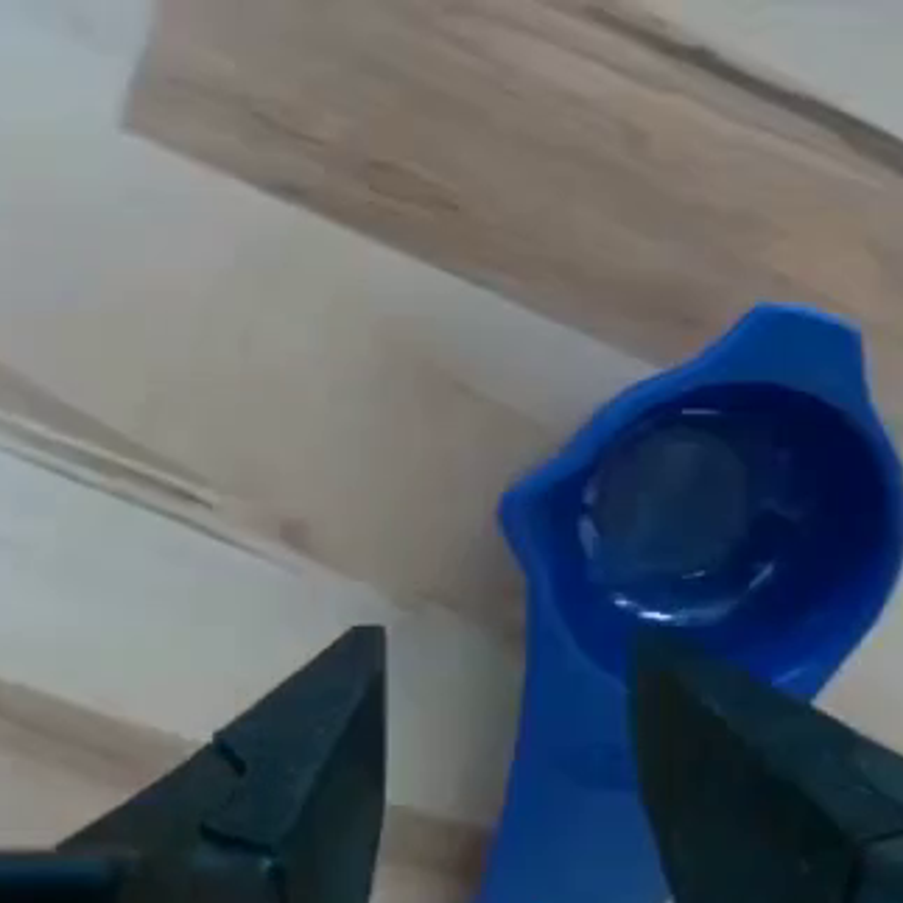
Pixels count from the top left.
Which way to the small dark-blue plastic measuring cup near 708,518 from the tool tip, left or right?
Right, judging by the image.

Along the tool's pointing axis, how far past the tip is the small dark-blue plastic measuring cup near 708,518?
The small dark-blue plastic measuring cup near 708,518 is 4.0 centimetres ahead.

